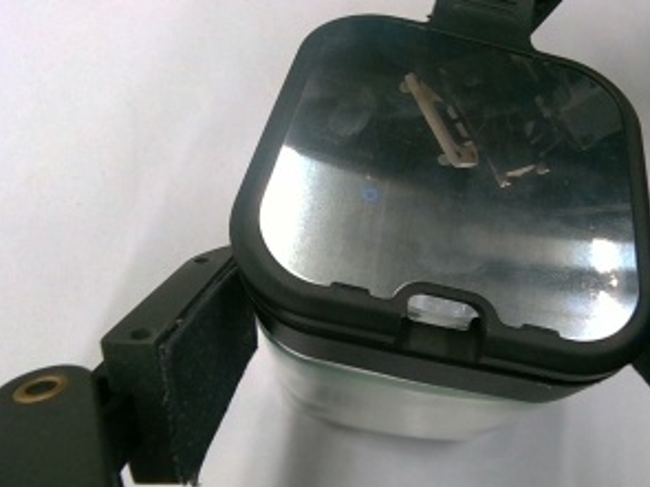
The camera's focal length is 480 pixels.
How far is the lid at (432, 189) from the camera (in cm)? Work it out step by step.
Actual size ≈ 7.1 cm
Endpoints: (259, 154), (649, 234)
Apparent size = √((649 - 259)² + (234 - 154)²) = 398 px
Depth = focal length × actual size / apparent size = 480 × 7.1 / 398 = 8.6 cm
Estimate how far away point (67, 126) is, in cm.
18.8
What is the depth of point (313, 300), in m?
0.070
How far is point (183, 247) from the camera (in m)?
0.170
